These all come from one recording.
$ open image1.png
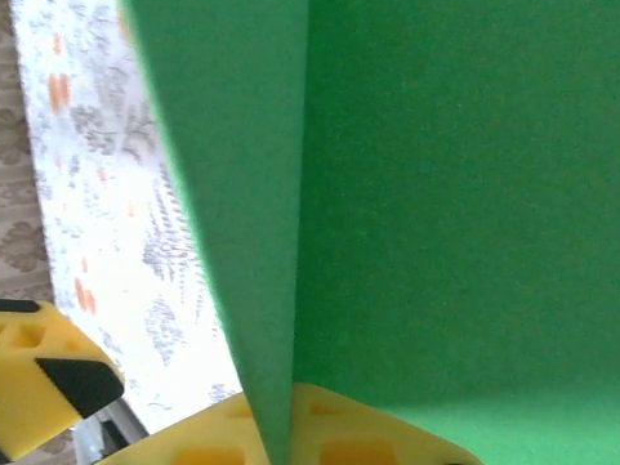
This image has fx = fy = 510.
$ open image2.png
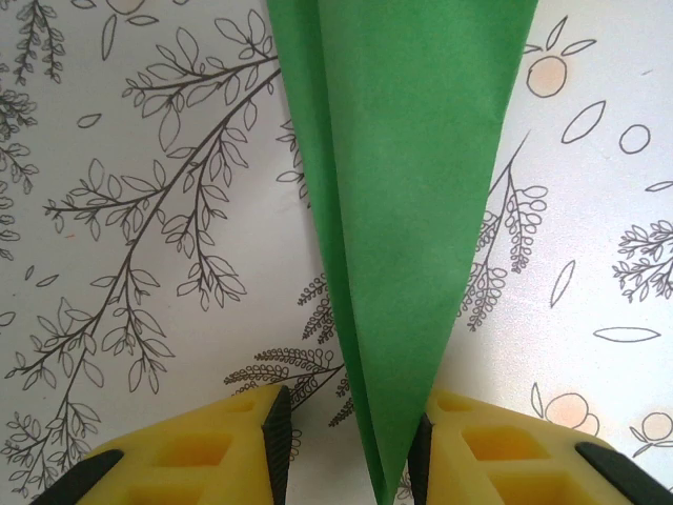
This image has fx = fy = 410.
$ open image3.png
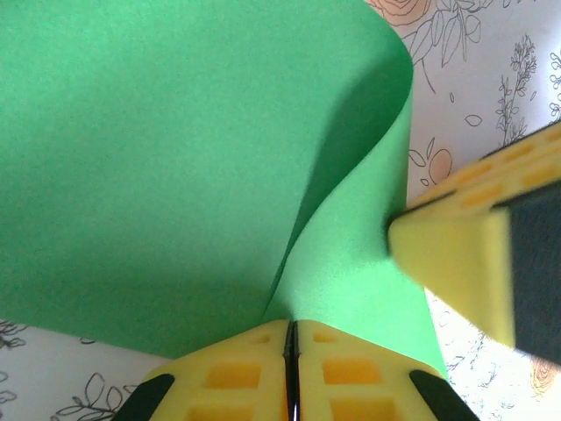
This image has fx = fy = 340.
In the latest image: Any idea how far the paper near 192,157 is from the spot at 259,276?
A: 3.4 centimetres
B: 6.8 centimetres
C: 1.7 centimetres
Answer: A
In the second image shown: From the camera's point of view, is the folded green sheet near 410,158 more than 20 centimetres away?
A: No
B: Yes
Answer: A
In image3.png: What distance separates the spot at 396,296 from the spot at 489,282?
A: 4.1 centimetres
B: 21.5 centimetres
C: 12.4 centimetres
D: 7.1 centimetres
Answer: A
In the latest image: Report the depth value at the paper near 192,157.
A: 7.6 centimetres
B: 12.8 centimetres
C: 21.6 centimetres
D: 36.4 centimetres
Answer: A
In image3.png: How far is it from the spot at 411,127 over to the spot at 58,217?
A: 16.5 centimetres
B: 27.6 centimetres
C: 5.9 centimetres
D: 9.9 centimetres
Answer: D
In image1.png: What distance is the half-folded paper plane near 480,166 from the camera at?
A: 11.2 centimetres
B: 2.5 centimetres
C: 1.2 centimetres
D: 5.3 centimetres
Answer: A
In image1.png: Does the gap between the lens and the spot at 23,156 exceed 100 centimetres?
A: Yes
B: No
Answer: B
